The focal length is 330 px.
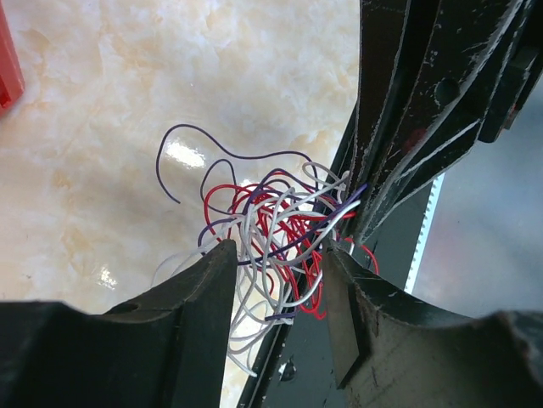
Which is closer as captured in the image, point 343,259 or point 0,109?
point 343,259

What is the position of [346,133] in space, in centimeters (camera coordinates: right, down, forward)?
(7.8, -7.8, 36.7)

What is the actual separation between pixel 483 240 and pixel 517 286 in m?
0.088

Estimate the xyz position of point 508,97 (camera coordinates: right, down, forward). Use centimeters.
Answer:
(9.6, -4.4, 13.5)

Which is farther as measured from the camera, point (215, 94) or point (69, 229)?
point (215, 94)

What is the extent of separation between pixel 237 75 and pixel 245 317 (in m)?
0.229

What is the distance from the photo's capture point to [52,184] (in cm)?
25.0

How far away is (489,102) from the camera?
0.444 ft

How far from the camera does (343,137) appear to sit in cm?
36.5

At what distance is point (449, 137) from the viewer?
0.478 feet

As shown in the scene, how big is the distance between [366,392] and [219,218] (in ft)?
0.779

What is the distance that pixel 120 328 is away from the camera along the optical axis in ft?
0.144

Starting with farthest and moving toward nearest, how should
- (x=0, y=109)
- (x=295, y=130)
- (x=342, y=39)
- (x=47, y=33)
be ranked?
(x=342, y=39) > (x=295, y=130) > (x=47, y=33) > (x=0, y=109)

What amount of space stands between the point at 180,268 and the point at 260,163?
121 millimetres

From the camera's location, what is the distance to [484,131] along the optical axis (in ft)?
0.514

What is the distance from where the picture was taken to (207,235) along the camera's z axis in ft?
0.960

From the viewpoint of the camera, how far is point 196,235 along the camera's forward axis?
0.289m
